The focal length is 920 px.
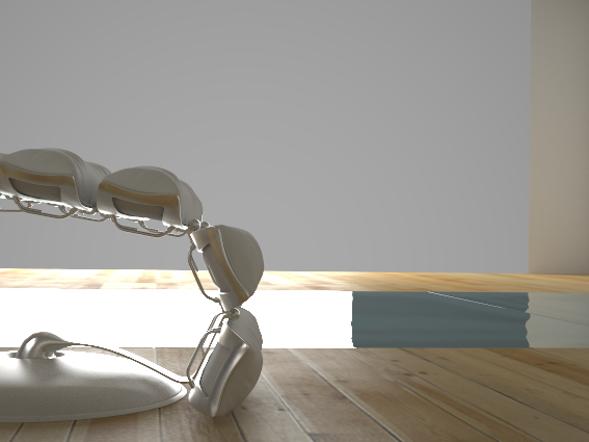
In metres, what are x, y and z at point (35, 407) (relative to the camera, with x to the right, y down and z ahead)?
(-0.40, 0.29, 1.39)

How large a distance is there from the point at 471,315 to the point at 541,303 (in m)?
0.87

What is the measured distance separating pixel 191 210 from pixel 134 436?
0.47 metres

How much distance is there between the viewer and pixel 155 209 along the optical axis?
1391 millimetres

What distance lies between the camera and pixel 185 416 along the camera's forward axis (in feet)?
4.71

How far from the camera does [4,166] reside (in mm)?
1354

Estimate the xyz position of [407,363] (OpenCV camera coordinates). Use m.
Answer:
(0.26, 0.32, 2.11)

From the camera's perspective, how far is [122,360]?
1676 millimetres

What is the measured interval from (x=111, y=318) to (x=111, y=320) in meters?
0.07

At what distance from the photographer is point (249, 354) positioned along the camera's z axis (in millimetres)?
1373

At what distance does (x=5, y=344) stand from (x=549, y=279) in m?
5.10

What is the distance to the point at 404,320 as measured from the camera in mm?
3175

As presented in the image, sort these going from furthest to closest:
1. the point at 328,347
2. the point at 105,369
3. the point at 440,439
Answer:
the point at 328,347, the point at 105,369, the point at 440,439

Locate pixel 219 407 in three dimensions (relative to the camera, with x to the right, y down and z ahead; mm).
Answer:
(-112, 277, 1363)

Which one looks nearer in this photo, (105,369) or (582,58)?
(105,369)

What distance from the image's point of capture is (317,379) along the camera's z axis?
1847 mm

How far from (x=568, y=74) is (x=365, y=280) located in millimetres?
2963

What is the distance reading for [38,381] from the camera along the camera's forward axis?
1455mm

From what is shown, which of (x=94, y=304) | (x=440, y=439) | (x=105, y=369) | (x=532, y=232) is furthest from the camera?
(x=532, y=232)

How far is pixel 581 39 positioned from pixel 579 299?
3955mm

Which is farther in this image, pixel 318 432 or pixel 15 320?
pixel 15 320

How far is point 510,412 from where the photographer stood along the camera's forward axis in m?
1.54

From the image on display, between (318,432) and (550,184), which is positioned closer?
(318,432)
